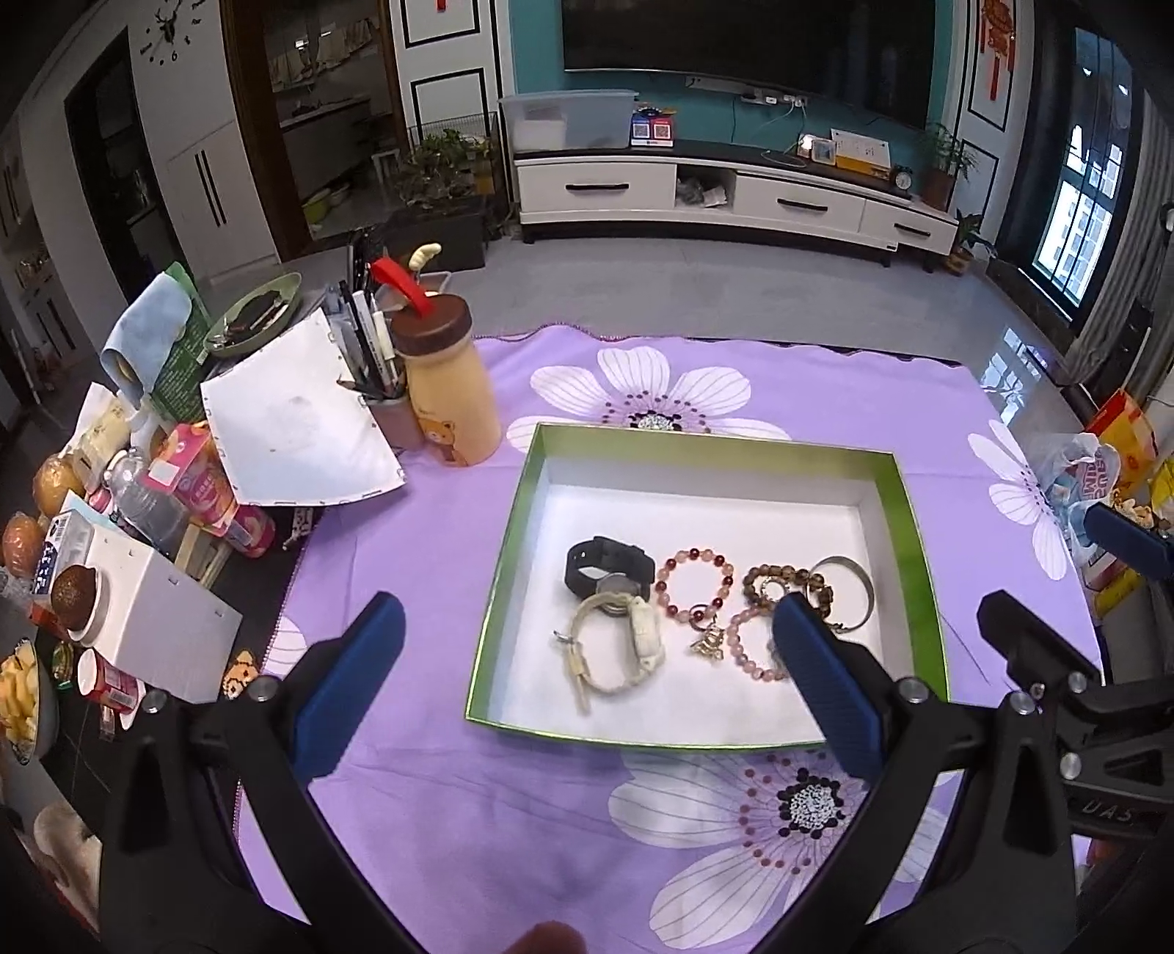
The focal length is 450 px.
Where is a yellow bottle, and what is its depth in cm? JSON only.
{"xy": [450, 388], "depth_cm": 33.3}
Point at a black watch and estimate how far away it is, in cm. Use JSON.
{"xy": [608, 567], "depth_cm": 25.6}
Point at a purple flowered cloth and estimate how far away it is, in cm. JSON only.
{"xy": [513, 815], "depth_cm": 21.5}
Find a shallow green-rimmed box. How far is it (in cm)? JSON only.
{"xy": [704, 442], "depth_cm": 31.1}
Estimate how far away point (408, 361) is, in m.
0.316
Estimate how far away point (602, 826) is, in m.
0.210
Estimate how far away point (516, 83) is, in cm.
135.2
